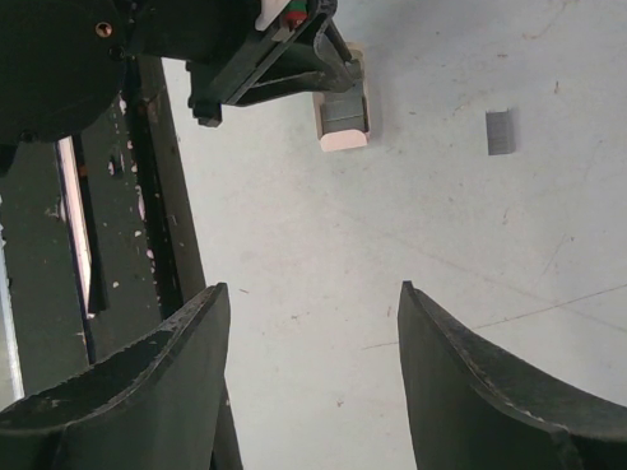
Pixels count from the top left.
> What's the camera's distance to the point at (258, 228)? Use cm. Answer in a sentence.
From the viewpoint of this photo, the point at (258, 228) is 36.1 centimeters away.
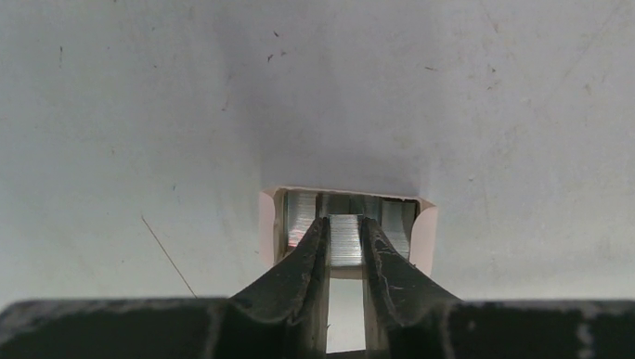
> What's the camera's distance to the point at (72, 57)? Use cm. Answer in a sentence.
From the viewpoint of this photo, the point at (72, 57) is 16.4 centimeters away.
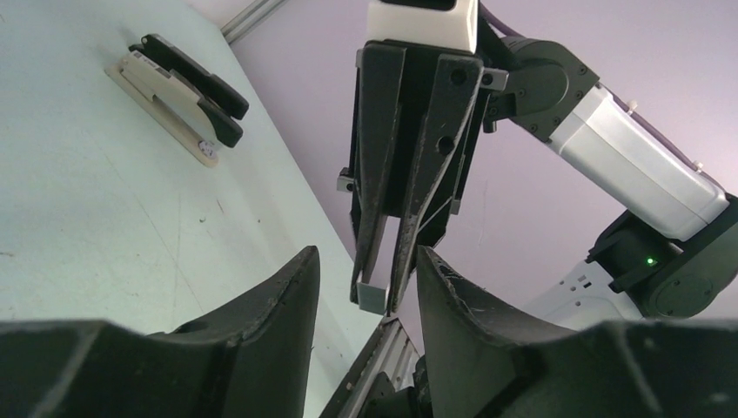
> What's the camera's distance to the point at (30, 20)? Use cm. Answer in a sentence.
From the viewpoint of this photo, the point at (30, 20) is 35.0 centimeters away.
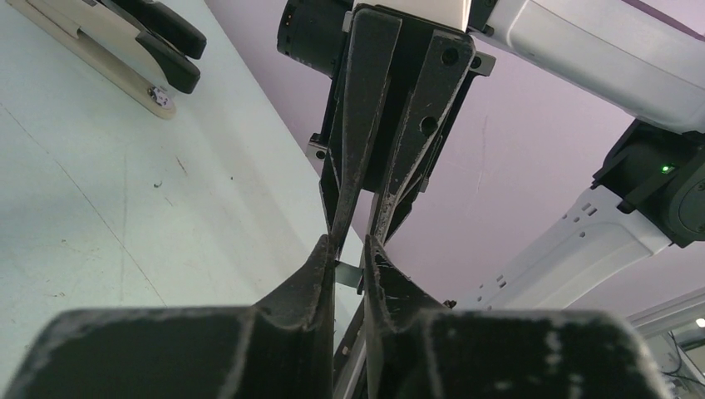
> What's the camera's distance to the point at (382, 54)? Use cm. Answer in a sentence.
From the viewpoint of this photo, the point at (382, 54) is 16.5 centimeters away.
